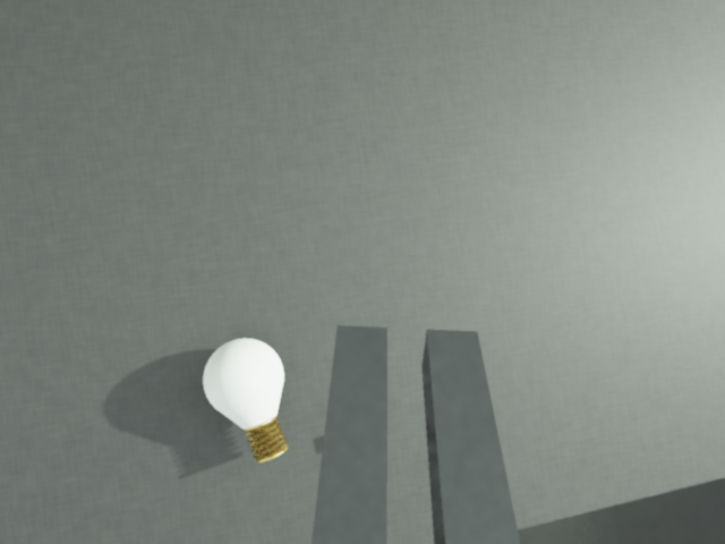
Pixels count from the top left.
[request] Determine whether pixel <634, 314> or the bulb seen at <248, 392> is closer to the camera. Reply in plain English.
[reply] The nearer to the camera, of pixel <634, 314> and the bulb seen at <248, 392>, is the bulb seen at <248, 392>.
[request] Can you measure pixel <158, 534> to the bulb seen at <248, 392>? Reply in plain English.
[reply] The bulb seen at <248, 392> lies at a distance from pixel <158, 534> of about 14.1 cm.
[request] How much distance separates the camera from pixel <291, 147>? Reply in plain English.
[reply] Pixel <291, 147> sits 41.6 cm from the camera.
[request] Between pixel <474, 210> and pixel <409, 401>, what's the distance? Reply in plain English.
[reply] Pixel <474, 210> and pixel <409, 401> are 17.3 cm apart.
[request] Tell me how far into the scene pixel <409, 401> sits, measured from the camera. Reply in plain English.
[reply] Along the camera's viewing axis, pixel <409, 401> is 41.0 cm out.
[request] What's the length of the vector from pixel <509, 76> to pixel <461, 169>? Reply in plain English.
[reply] distance from pixel <509, 76> to pixel <461, 169> is roughly 10.0 cm
